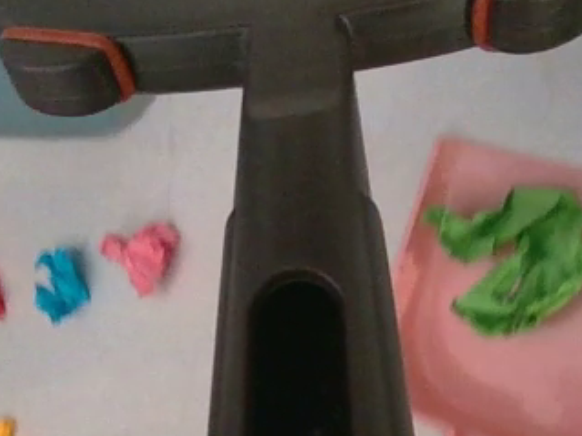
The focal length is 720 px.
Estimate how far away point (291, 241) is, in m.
0.097
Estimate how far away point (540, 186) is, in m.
0.303
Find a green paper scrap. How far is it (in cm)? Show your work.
Location: (533, 232)
Edge pixels: (503, 204), (532, 326)
Span in pixels = sqrt((532 - 503)^2 + (326 - 204)^2) = 125 px
Real span: about 5.3 cm
Depth = focal length * real span / span in pixels = 720 * 5.3 / 125 = 30.5 cm
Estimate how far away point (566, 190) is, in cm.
30.1
